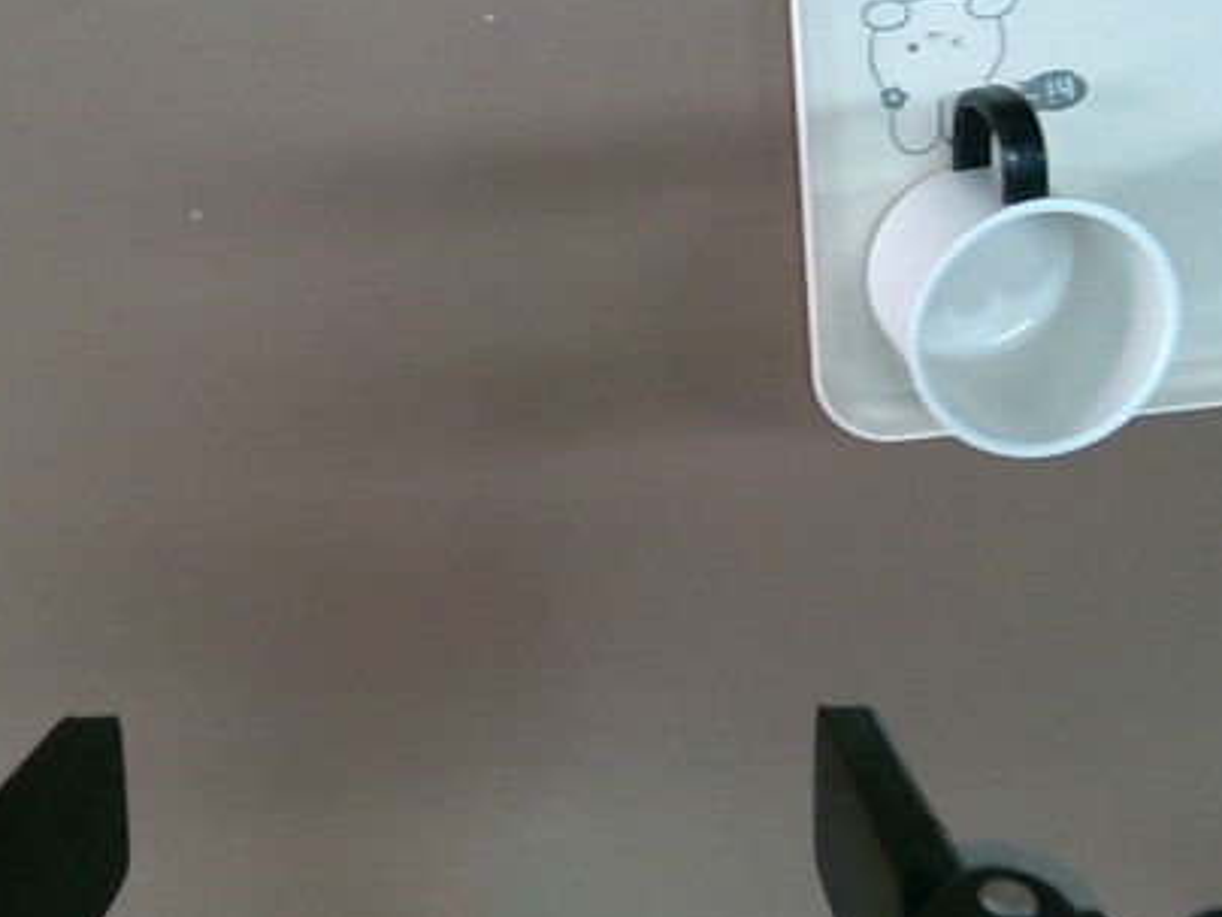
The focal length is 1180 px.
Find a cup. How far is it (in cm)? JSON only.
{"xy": [1029, 304], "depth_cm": 49.0}
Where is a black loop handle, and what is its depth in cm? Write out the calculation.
Position in the image: (996, 116)
Endpoints: (1001, 86), (1001, 201)
Apparent span = 201 - 86 = 115 px
Physical span ≈ 4.2 cm
Depth = focal length × physical span / apparent span = 1180 × 4.2 / 115 = 43.1 cm
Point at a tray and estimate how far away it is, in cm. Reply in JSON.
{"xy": [1184, 22], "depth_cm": 45.4}
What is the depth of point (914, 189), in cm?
47.4
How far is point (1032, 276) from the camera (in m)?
0.49
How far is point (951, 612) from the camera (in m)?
0.53
